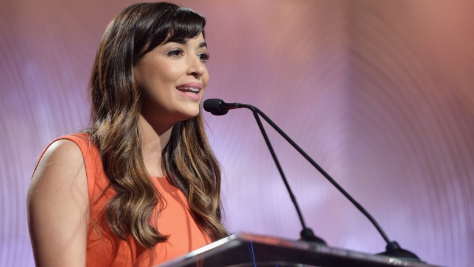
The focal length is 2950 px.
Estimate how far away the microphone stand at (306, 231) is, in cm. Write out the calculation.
Opposite edges: (229, 103), (399, 259)
Real span across the view ≈ 39.0 cm
Apparent span = √((399 − 229)² + (259 − 103)²) = 231 px
Depth = focal length × real span ÷ apparent span = 2950 × 39.0 ÷ 231 = 498.1 cm
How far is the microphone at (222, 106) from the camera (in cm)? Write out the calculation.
Opposite edges: (205, 99), (240, 107)
Real span across the view ≈ 6.3 cm
Apparent span = √((240 − 205)² + (107 − 99)²) = 36 px
Depth = focal length × real span ÷ apparent span = 2950 × 6.3 ÷ 36 = 516.2 cm
